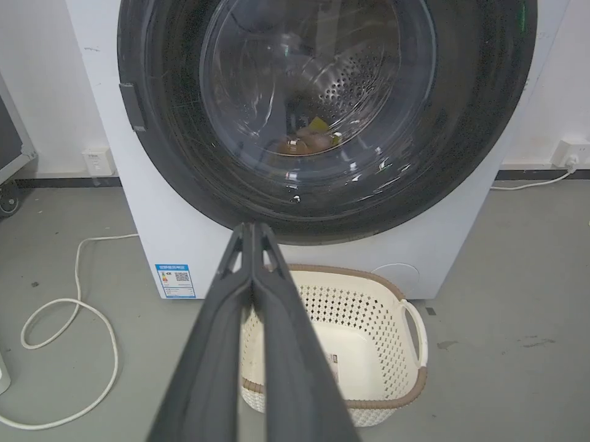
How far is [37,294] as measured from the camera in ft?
2.268

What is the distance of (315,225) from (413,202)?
151mm

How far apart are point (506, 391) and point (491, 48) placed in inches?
22.87

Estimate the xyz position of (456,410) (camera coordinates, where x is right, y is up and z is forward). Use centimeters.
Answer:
(28.0, -33.3, 55.4)

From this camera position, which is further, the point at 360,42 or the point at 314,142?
the point at 314,142

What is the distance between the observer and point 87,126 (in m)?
0.959

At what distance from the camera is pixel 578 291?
2.562 feet

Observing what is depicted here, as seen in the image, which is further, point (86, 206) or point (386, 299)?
point (86, 206)

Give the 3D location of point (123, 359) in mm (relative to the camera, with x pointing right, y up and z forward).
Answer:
(-349, -286, 578)

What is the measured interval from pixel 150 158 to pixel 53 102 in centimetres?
82.9

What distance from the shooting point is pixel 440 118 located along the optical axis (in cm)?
41.3

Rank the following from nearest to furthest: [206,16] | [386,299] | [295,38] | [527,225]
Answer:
[206,16] < [295,38] < [386,299] < [527,225]

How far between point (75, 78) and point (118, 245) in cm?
56.3

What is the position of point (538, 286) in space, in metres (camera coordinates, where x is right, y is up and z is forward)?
(0.593, -0.160, 0.790)

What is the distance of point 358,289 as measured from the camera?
0.608m

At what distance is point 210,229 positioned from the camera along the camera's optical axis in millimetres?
544

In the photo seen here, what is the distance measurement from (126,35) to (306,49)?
230mm

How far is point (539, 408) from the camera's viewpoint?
1.842 ft

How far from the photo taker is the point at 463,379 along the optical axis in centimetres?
60.1

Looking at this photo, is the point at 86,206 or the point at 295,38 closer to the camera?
the point at 295,38

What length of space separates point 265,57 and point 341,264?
400 millimetres

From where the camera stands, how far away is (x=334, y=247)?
587 mm

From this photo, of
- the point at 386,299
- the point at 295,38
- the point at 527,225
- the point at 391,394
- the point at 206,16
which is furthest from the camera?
the point at 527,225
